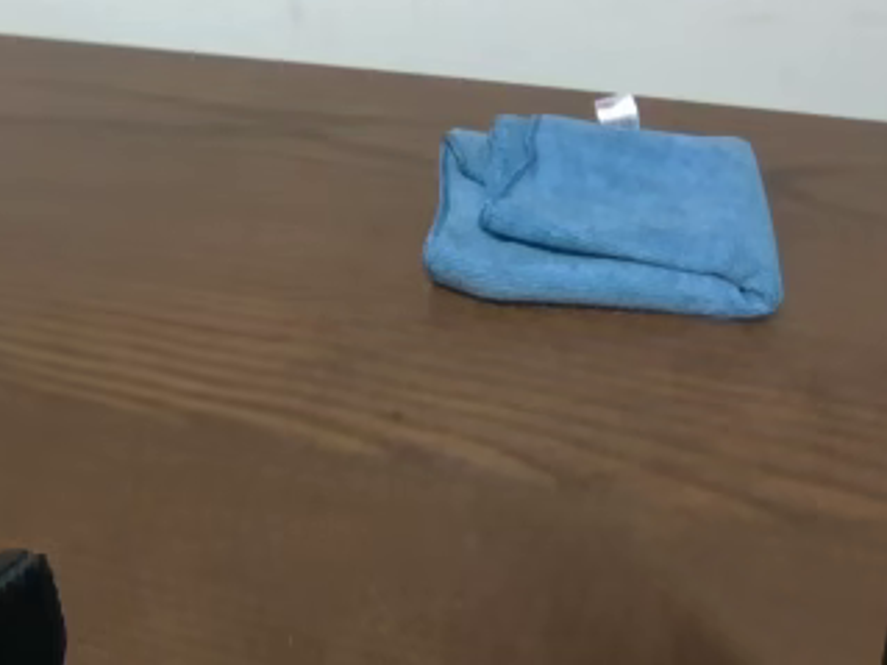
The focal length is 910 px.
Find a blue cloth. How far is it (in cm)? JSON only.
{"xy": [593, 215], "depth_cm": 41.7}
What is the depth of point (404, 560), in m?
0.291
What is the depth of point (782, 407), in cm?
35.4
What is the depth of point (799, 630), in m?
0.271
